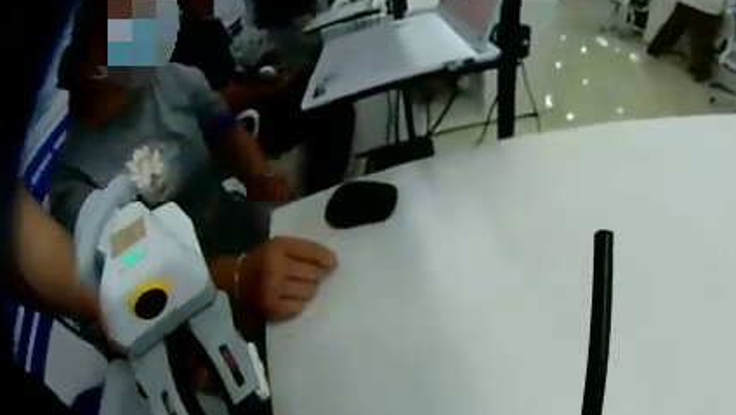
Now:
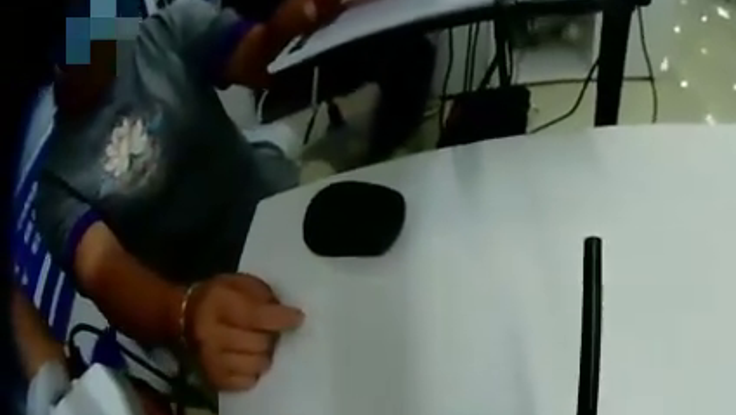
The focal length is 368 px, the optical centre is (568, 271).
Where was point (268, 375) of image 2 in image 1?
[310, 306]
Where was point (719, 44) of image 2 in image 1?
[599, 72]
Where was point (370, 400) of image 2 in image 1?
[396, 292]
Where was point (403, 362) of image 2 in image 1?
[414, 268]
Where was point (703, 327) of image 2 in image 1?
[583, 226]
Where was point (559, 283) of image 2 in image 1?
[497, 217]
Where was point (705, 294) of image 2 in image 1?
[581, 212]
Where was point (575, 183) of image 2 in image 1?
[495, 170]
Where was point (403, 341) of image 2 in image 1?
[412, 259]
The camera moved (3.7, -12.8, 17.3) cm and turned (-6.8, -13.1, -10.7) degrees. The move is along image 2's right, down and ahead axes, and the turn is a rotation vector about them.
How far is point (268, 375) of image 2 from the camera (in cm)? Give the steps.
Same point in image 1: (310, 306)
Lens distortion: too large to triangulate
Depth by eye: about 19.6 cm
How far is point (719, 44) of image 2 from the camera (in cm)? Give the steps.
Same point in image 1: (599, 72)
Lens distortion: too large to triangulate
Depth by eye: about 218.0 cm
